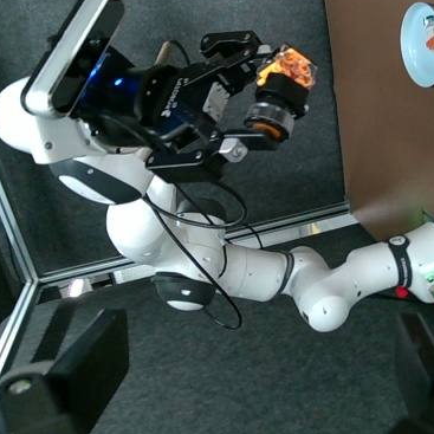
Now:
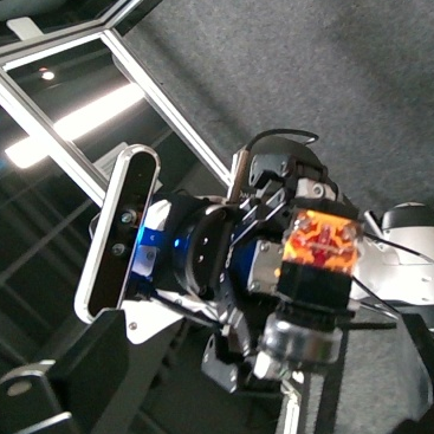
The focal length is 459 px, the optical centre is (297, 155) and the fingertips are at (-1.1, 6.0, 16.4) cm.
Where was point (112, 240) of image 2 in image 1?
[81, 53]
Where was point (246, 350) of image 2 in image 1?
[214, 138]
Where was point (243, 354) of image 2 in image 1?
[209, 142]
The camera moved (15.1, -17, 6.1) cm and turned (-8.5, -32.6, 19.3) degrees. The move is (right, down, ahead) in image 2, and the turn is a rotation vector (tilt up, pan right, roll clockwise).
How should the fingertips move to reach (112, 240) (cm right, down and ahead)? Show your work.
In image 1: (81, 53)
Lens distortion: small
Without the rotation = (81, 53) rotated by (8.5, 32.6, -19.3) degrees = (319, 24)
Shift in y = 24 - 240 = -216 px
Pixels from centre = 24 - 155 = -131 px
Depth = (focal length * move down - pixels from centre * move ahead) / shift = (459 * (-17) - (-131) * 6.1) / (-216) = (-7803 - (-799.1)) / (-216) = -7003.9 / (-216) = 32.4 cm
Right of the camera = (x - centre x) * depth / focal length = (112 - 297) * 32.4 / 459 = -13.1 cm
Down from the camera = (y - centre y) * depth / focal length = (240 - 155) * 32.4 / 459 = 6.0 cm
Offset = (right, down, depth) - fingertips = (-13.1, 6.0, 32.4) - (-1.1, 6.0, 16.4) = (-12.0, 0.0, 16.0) cm
Between the fingers? no
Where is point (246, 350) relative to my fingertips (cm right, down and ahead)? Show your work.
In image 1: (214, 138)
Lens distortion: small
Without the rotation = (214, 138) rotated by (8.5, 32.6, -19.3) degrees = (468, 49)
Shift in y = 49 - 350 = -301 px
Pixels from centre = 49 - 155 = -106 px
Depth = (focal length * move down - pixels from centre * move ahead) / shift = (459 * (-17) - (-106) * 6.1) / (-301) = (-7803 - (-646.6)) / (-301) = -7156.4 / (-301) = 23.8 cm
Right of the camera = (x - centre x) * depth / focal length = (246 - 297) * 23.8 / 459 = -2.6 cm
Down from the camera = (y - centre y) * depth / focal length = (350 - 155) * 23.8 / 459 = 10.1 cm
Offset = (right, down, depth) - fingertips = (-2.6, 10.1, 23.8) - (-1.1, 6.0, 16.4) = (-1.5, 4.1, 7.4) cm
Between the fingers? no
